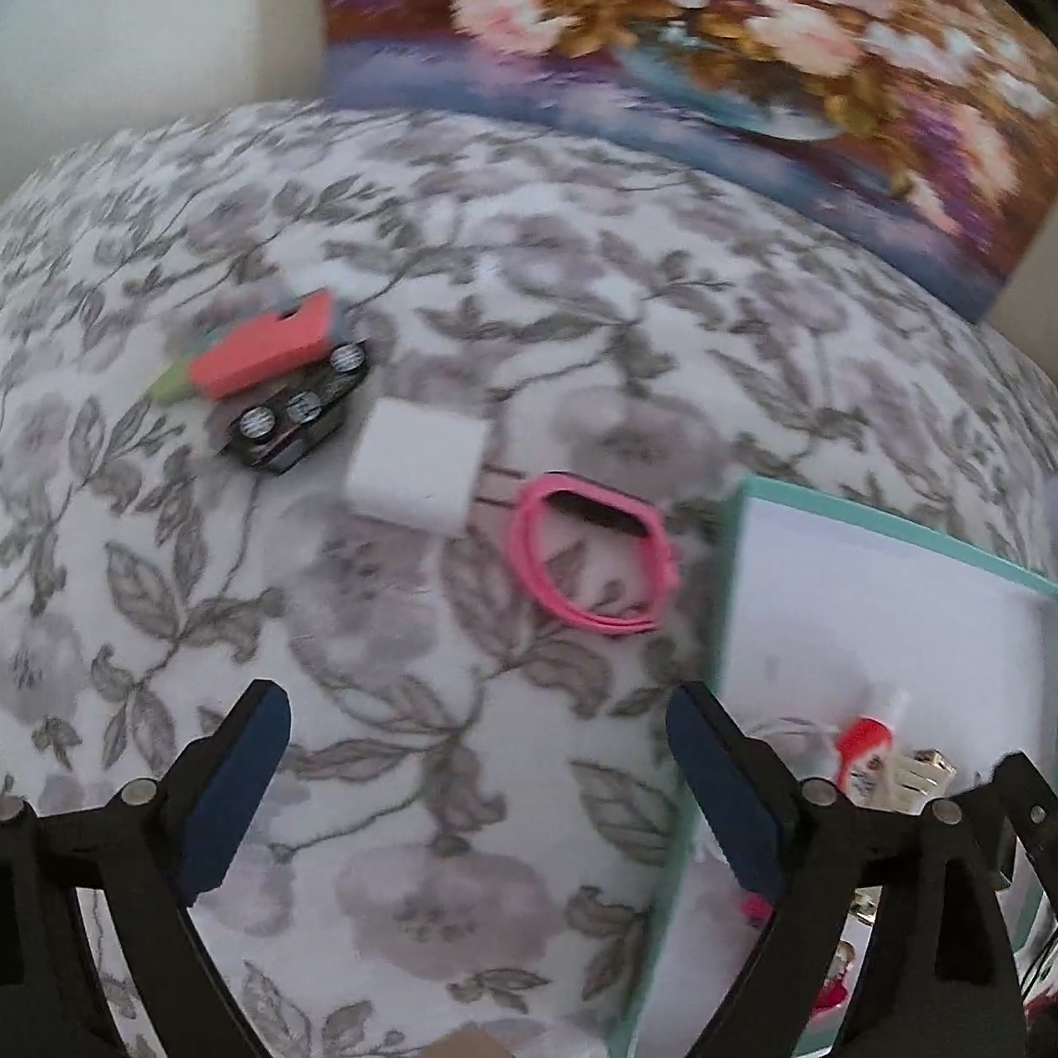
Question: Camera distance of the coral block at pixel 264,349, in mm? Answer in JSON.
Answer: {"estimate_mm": 184}

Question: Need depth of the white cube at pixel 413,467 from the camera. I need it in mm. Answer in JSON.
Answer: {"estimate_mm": 166}

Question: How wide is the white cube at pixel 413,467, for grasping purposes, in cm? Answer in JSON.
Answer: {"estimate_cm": 4.4}

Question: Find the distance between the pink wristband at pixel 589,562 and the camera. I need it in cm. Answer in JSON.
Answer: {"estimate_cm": 18.2}

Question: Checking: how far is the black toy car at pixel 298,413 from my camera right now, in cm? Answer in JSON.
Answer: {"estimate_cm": 17.2}

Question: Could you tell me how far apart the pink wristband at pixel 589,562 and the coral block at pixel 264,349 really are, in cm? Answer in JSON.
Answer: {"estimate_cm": 15.3}

